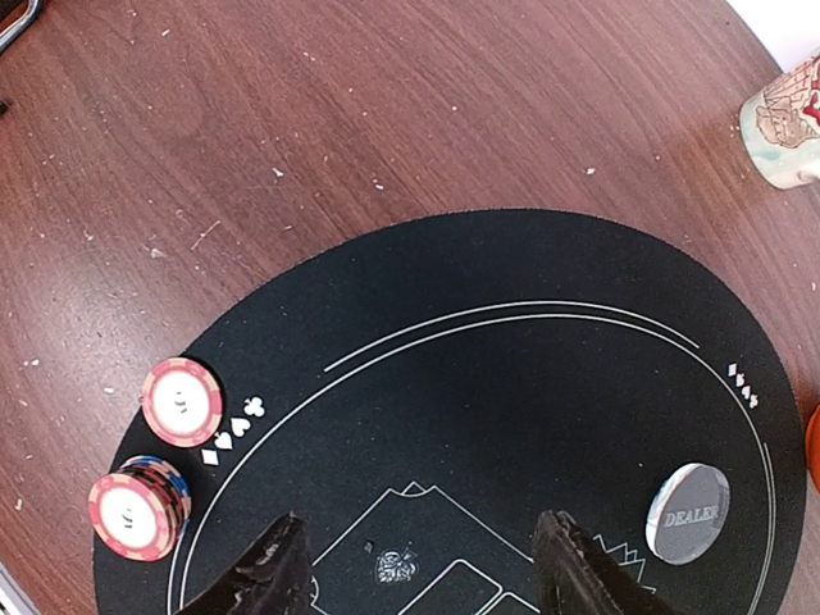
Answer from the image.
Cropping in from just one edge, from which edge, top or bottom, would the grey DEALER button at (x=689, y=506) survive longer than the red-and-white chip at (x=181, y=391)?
Top.
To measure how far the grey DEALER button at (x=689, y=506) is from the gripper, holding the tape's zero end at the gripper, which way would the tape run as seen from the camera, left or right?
Right.
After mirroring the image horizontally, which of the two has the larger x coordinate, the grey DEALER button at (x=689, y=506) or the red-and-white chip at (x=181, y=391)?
The red-and-white chip.
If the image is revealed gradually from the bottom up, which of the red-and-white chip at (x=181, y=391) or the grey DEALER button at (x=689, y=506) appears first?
The grey DEALER button.
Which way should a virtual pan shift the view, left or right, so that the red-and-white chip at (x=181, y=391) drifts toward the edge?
Right.
